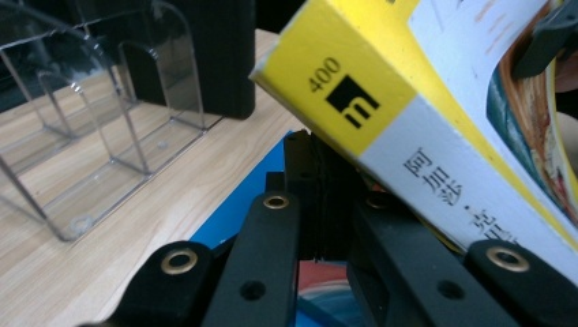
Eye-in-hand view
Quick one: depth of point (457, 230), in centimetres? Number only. 6.8
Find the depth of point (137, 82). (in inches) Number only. 13.0
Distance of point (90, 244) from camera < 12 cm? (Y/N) N
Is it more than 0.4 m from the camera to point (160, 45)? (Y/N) N
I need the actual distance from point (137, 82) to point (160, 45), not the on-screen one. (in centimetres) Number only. 7.3
